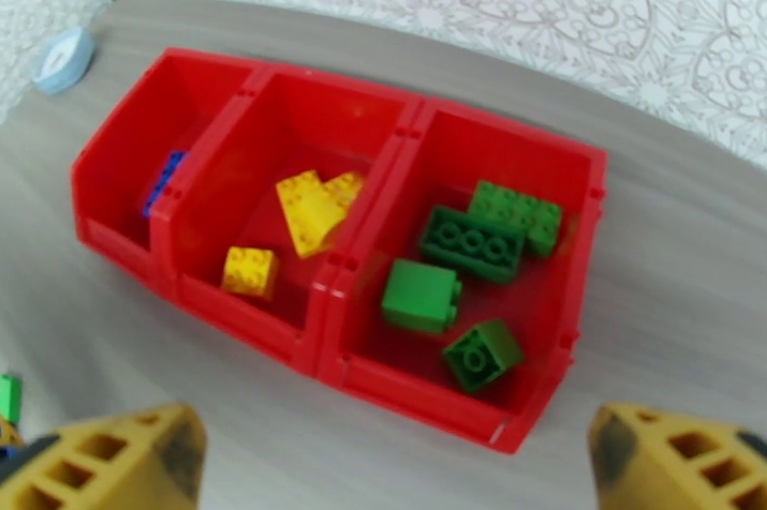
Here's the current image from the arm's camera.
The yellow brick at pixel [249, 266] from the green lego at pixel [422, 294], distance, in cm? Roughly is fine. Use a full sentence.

The yellow brick at pixel [249, 266] and the green lego at pixel [422, 294] are 12 centimetres apart.

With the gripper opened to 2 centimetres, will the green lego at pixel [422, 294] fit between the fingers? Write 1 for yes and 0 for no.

0

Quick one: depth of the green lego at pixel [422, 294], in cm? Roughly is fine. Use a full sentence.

Seen from the camera, the green lego at pixel [422, 294] lies at a depth of 26 centimetres.

